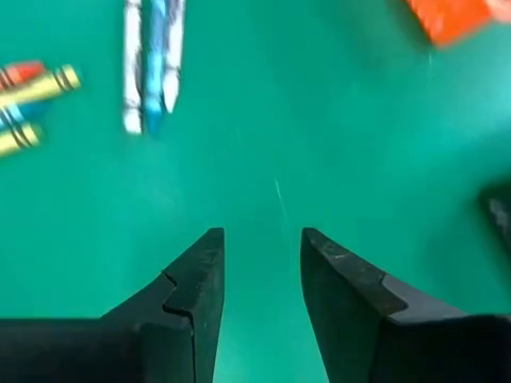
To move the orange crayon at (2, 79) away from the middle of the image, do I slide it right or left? left
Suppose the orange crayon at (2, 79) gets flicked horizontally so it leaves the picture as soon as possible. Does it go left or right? left
